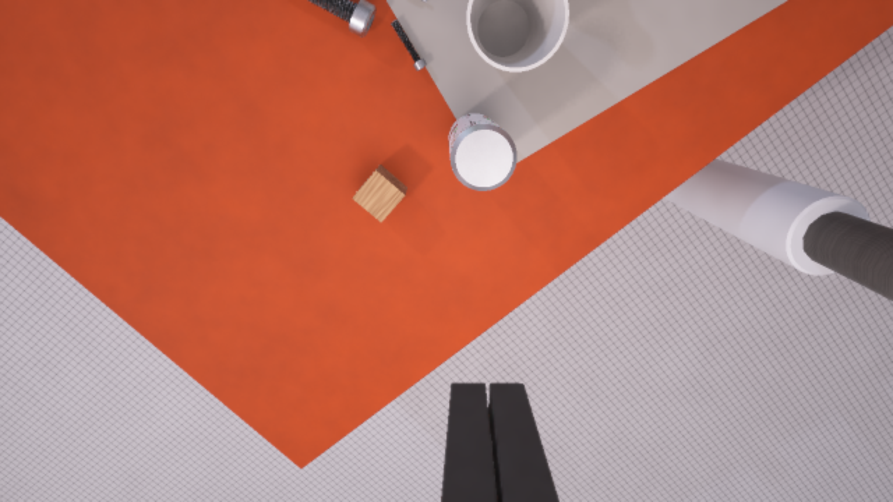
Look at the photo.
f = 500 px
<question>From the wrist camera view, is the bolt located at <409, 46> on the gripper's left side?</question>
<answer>yes</answer>
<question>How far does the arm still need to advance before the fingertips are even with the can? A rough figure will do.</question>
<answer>approximately 28 cm</answer>
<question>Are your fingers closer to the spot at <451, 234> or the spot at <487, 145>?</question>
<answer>the spot at <487, 145></answer>
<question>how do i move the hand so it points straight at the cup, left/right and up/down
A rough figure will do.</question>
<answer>5 cm right and 13 cm up</answer>
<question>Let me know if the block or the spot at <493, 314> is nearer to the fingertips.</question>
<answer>the block</answer>
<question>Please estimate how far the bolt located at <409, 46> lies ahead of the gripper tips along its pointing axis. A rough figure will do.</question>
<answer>approximately 40 cm</answer>
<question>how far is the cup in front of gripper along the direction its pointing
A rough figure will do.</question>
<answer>approximately 41 cm</answer>
